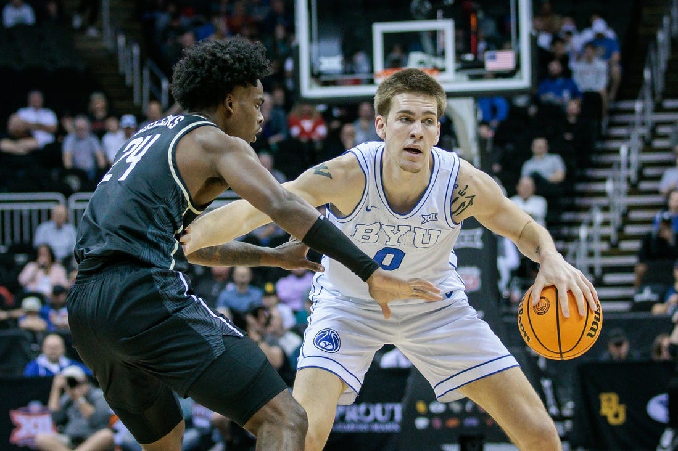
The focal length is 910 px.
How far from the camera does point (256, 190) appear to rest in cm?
383

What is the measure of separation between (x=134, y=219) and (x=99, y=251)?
0.66ft

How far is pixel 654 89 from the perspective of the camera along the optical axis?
53.7 ft

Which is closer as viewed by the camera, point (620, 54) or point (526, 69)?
point (526, 69)

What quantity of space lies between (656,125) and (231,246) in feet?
41.6

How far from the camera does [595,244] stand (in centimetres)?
1308

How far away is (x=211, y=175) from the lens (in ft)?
12.9

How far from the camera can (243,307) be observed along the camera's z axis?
35.9 feet

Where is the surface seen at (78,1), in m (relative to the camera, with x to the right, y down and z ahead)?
(-5.27, -4.53, 18.33)

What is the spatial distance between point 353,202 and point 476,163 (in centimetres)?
520

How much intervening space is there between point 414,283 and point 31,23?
48.2 ft

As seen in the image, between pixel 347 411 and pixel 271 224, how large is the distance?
11.6 feet

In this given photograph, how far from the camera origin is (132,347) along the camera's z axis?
12.4 ft

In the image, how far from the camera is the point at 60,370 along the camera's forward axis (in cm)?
962

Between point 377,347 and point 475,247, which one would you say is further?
point 475,247

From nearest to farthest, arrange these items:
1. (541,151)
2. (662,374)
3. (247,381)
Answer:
(247,381)
(662,374)
(541,151)

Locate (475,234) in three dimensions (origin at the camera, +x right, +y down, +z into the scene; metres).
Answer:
(1.43, 0.09, 9.46)

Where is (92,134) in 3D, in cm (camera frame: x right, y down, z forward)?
(-390, -144, 1435)

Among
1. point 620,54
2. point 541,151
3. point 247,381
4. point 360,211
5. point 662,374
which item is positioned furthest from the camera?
point 620,54

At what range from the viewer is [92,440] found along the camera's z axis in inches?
345

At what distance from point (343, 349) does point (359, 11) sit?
7.12 meters

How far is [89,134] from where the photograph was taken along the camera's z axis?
46.8ft
